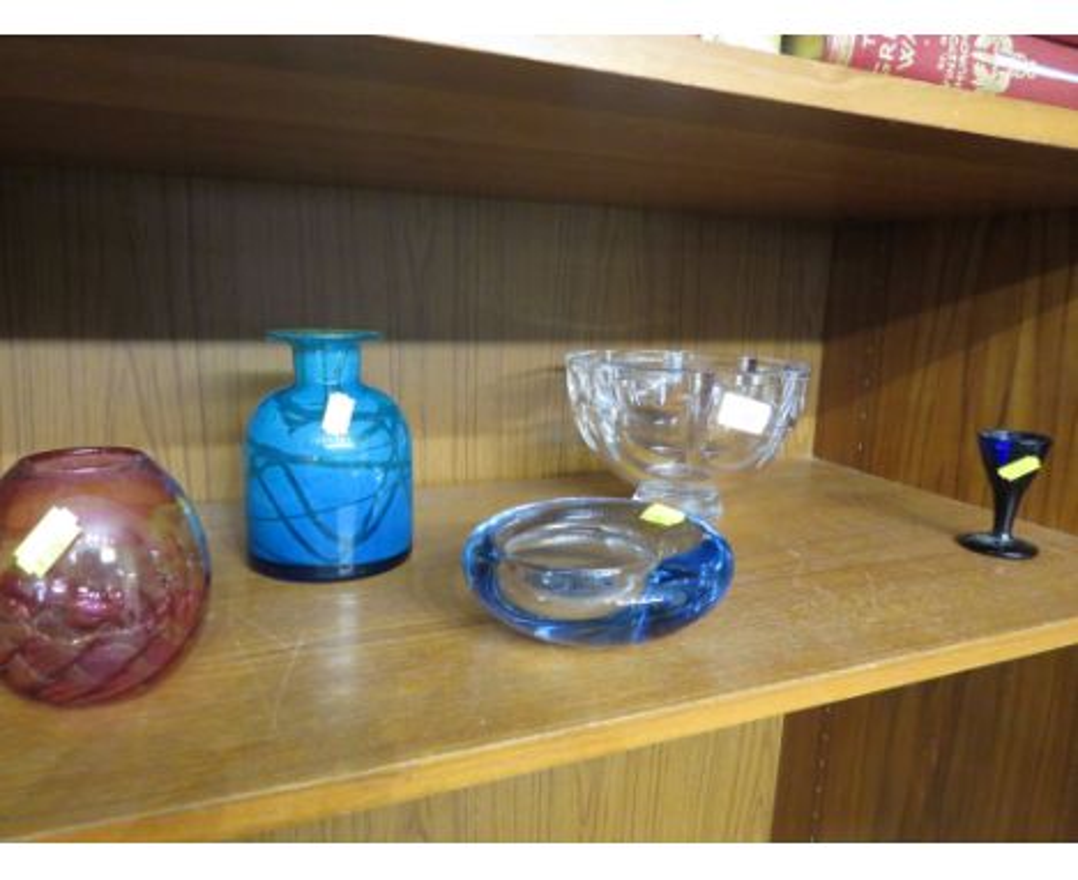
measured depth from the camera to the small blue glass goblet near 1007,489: 68.9cm
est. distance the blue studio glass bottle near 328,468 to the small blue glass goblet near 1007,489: 44.2cm
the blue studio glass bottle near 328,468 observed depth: 59.5cm
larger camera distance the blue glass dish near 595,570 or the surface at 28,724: the blue glass dish near 595,570
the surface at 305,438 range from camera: 59.5cm
